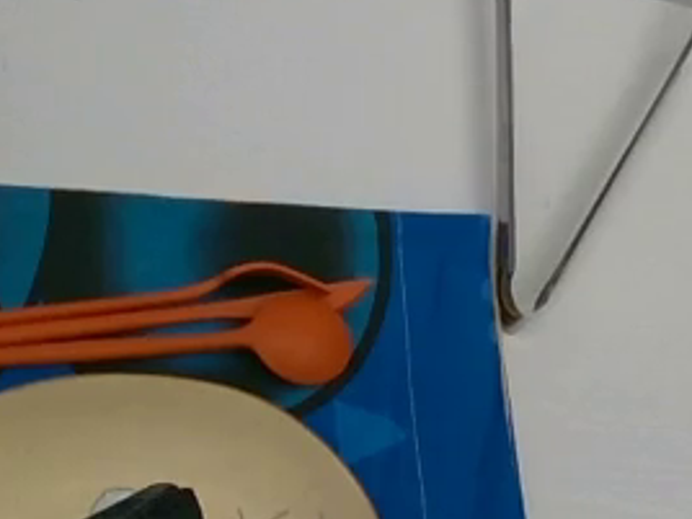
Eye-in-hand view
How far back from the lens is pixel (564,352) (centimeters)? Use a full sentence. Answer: The camera sees pixel (564,352) at a depth of 47.1 cm.
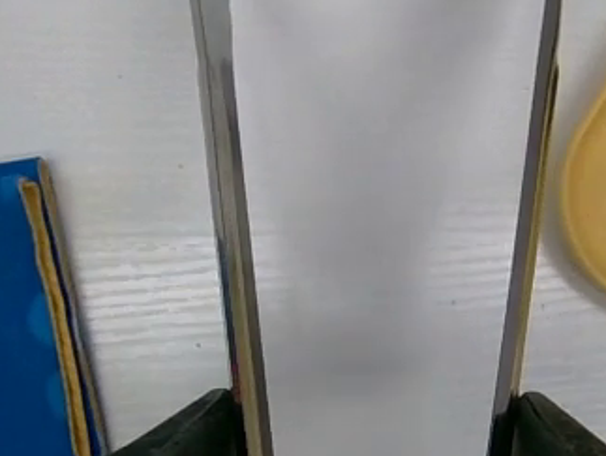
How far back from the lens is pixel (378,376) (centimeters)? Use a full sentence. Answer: The camera sees pixel (378,376) at a depth of 21.3 cm.
